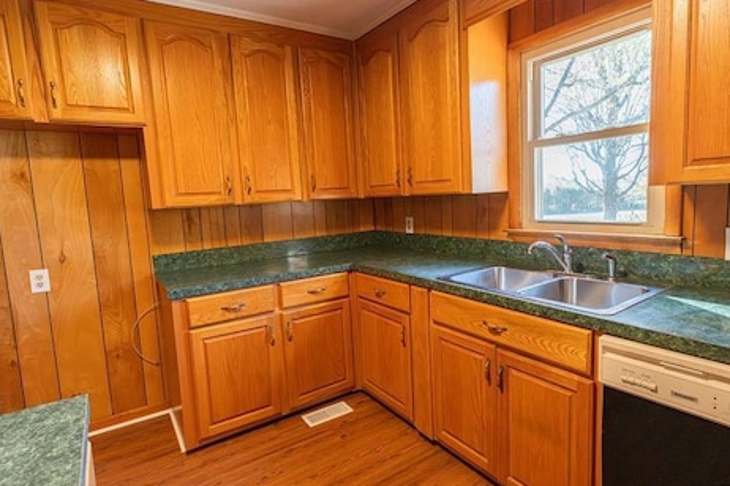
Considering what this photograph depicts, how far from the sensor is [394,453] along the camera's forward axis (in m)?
2.12

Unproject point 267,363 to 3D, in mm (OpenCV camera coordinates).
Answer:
(-524, 657, 2382)

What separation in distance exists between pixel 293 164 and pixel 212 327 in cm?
108

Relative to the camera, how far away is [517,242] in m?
2.28

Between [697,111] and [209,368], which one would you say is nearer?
[697,111]

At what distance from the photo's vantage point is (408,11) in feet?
7.83

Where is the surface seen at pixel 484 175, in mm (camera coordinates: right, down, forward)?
(619, -346, 2226)

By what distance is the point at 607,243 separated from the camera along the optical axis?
1875 millimetres

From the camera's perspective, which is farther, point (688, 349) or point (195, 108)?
point (195, 108)

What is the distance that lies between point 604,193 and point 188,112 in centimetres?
214

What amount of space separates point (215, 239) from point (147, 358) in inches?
31.8

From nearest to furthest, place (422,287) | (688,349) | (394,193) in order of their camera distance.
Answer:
(688,349) → (422,287) → (394,193)

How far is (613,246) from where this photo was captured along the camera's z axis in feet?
6.08

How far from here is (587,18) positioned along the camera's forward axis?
6.17 feet

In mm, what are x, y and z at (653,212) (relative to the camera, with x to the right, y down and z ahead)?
(1200, -128, 1770)

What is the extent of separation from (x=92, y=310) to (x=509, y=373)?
2214 millimetres

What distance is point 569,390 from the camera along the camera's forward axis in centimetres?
145

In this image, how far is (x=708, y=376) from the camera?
1089 millimetres

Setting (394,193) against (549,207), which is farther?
(394,193)

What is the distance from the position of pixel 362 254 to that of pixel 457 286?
1139 millimetres

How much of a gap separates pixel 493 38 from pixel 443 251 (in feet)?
4.05

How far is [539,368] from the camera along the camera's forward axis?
5.07ft

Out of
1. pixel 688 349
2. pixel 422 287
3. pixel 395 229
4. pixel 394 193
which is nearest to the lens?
pixel 688 349
